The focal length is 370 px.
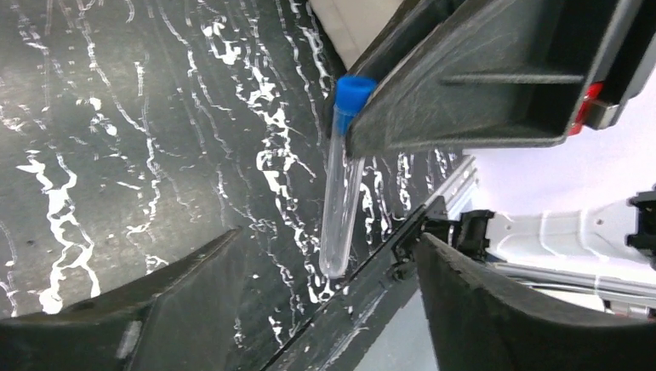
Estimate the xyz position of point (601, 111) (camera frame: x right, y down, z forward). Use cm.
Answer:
(9.6, -2.6, 12.6)

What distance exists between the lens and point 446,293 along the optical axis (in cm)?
10.8

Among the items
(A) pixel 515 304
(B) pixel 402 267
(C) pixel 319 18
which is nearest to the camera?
(A) pixel 515 304

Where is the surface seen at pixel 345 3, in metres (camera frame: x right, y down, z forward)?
(0.020, -0.202, 0.410)

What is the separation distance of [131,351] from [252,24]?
379mm

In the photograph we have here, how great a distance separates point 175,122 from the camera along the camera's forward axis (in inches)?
12.80

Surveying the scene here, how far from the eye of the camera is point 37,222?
252mm

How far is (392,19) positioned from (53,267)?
277 millimetres

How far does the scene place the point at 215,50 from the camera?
35.4cm

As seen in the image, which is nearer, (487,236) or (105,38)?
(105,38)

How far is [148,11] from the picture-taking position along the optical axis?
306 mm

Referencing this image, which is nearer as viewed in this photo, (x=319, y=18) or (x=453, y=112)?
(x=453, y=112)

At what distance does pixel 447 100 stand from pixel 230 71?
0.964 ft

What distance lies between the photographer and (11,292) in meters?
0.242

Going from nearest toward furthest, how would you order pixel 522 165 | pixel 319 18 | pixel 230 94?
1. pixel 230 94
2. pixel 319 18
3. pixel 522 165

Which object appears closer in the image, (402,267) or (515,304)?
(515,304)

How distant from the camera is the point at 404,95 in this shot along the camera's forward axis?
112 mm

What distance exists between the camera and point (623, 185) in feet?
2.278

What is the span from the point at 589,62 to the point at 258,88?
32.6 centimetres

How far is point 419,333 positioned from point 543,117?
62.9cm

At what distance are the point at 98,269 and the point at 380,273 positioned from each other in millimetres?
398

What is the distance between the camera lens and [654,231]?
1.212ft

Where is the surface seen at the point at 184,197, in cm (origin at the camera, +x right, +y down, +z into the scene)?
(-12.9, 1.1, 33.2)
